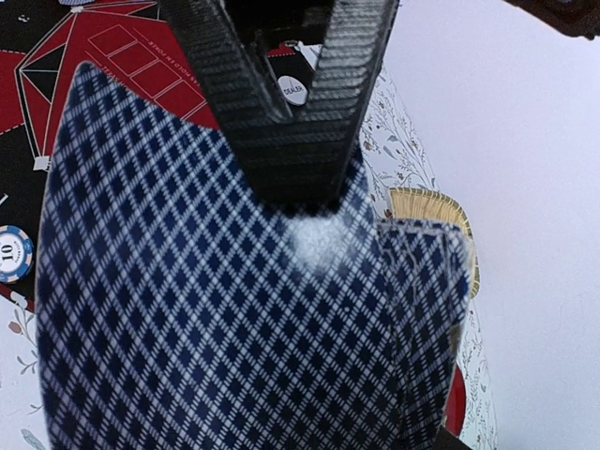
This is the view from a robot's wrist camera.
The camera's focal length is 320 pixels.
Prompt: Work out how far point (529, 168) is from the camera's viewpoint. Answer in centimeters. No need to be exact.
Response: 41 cm

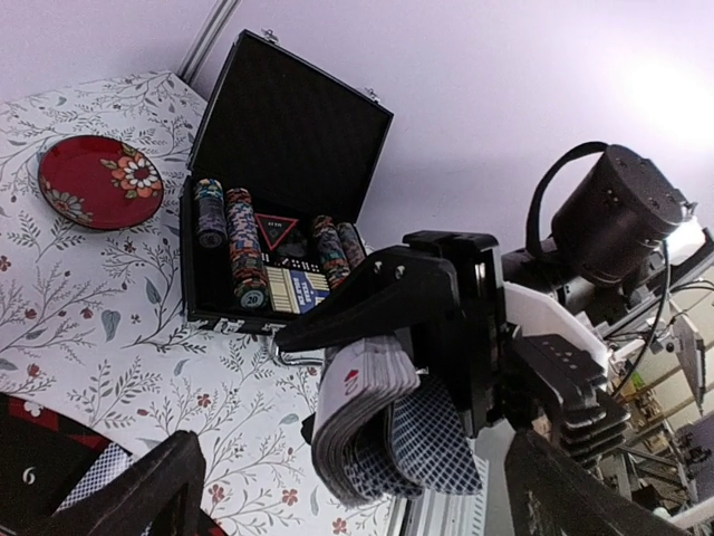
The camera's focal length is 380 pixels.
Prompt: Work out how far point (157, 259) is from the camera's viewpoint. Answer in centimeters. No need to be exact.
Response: 38 cm

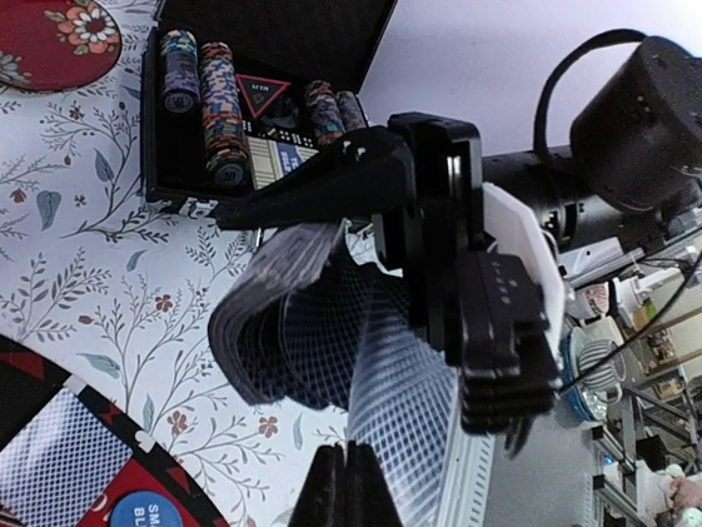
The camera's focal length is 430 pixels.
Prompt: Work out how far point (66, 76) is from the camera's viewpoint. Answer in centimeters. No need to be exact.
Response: 29 cm

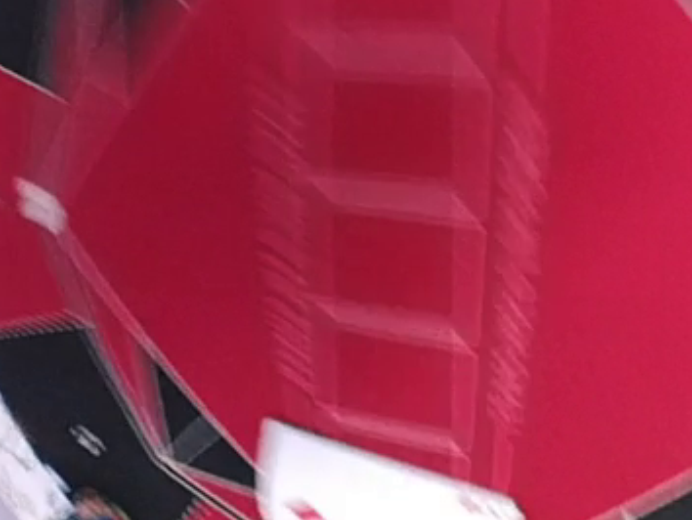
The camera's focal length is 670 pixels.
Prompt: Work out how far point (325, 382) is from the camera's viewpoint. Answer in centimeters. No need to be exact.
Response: 21 cm

